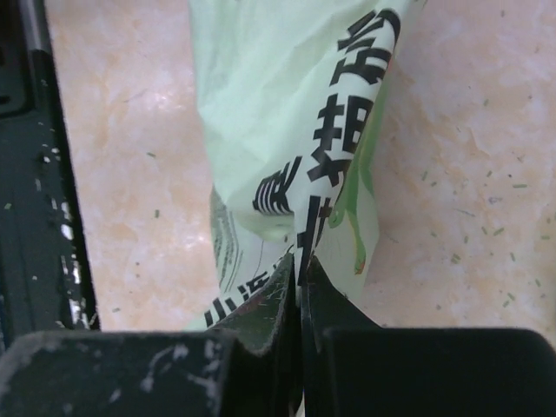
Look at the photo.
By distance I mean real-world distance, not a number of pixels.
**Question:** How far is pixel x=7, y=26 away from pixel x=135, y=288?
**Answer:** Estimated: 227 mm.

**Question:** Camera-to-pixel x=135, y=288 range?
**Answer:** Its depth is about 294 mm.

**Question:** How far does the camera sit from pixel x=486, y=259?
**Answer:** 265 mm or so.

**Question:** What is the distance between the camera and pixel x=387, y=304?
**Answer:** About 271 mm.

